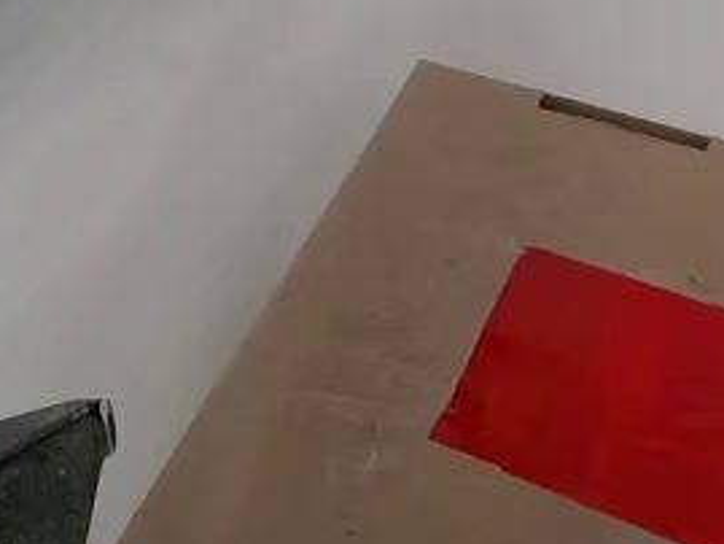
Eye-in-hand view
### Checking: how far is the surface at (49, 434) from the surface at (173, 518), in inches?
2.3

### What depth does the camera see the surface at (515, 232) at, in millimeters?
183

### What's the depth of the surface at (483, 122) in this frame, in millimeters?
203

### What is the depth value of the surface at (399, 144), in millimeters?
197

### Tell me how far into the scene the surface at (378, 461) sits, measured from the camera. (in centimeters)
15.3

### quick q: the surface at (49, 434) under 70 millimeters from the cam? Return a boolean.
false

